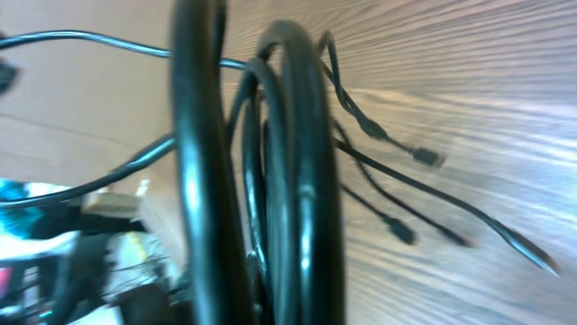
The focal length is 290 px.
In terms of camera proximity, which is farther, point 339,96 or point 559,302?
point 339,96

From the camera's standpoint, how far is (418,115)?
1.044 feet

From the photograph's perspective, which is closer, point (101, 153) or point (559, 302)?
point (559, 302)

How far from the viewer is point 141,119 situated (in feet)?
2.798

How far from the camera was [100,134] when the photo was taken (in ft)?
2.622

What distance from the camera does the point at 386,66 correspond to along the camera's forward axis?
0.360 metres

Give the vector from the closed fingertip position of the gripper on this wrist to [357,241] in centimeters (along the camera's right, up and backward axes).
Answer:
(8.3, -5.9, -24.7)

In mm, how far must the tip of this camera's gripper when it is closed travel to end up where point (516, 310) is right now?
242

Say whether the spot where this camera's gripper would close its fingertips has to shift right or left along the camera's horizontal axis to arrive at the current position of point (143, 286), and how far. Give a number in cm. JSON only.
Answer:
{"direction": "left", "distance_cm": 20.0}

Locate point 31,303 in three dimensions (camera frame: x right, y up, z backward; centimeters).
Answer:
(-180.3, -100.8, -205.4)

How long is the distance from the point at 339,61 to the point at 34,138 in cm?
76.3

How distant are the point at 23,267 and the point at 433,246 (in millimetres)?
3164

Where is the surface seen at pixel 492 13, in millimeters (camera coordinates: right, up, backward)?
(203, 144, -284)

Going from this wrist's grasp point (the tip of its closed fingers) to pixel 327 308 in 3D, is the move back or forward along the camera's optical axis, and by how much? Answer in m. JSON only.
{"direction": "back", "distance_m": 0.045}

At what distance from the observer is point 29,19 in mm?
655

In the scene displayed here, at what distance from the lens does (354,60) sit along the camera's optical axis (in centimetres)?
39.8

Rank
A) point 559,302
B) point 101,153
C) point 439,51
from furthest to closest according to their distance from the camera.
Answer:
point 101,153, point 439,51, point 559,302

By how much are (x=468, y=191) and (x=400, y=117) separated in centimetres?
10.8

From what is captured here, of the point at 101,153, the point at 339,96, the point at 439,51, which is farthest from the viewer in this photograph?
the point at 101,153

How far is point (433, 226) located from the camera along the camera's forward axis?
0.938 feet

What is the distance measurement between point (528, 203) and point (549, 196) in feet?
0.047

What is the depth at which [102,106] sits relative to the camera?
78.7cm

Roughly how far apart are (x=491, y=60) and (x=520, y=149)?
90 millimetres

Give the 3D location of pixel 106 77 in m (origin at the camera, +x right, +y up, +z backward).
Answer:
(-0.480, 0.224, -0.777)

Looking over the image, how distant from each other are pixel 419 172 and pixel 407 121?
0.197ft

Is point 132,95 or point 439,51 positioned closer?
point 439,51

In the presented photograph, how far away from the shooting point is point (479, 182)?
265 mm
